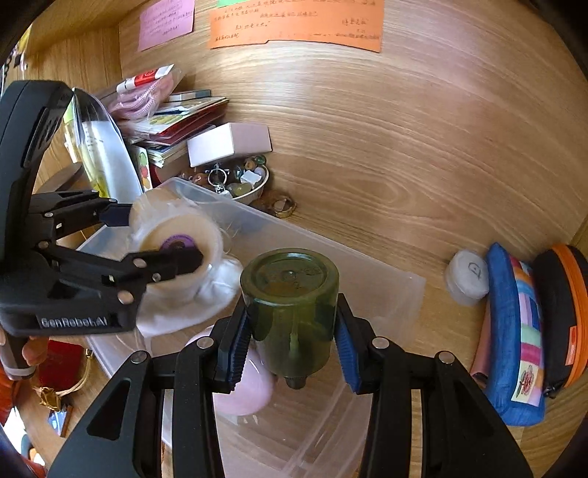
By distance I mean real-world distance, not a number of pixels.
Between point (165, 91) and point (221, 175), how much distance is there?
13.7cm

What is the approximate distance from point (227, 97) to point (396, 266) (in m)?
0.301

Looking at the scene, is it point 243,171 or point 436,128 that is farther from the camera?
point 243,171

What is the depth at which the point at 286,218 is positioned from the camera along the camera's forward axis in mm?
296

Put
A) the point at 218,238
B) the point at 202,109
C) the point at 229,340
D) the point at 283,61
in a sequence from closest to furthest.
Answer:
the point at 229,340 → the point at 218,238 → the point at 283,61 → the point at 202,109

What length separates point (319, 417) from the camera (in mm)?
135

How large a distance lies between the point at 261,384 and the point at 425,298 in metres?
0.193

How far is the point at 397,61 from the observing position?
14.3cm

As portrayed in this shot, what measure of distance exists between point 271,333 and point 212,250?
2.88 inches

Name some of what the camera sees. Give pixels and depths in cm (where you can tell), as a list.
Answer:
- blue patterned fabric pouch [515,331]
- dark green glass jar [290,313]
- translucent rectangular plastic bin [368,291]: 16.7 cm

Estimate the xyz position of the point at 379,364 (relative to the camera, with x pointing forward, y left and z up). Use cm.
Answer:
(6.8, -3.1, -4.2)

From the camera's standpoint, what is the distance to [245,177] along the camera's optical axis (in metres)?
0.247

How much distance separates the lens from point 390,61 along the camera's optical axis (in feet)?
0.476

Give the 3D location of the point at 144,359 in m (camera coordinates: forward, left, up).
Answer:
(0.062, 0.052, -0.041)

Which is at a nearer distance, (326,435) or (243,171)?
(326,435)

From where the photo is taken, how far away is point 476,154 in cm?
15.8

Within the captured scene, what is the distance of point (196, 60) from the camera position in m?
0.217

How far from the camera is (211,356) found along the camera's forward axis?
0.072 meters
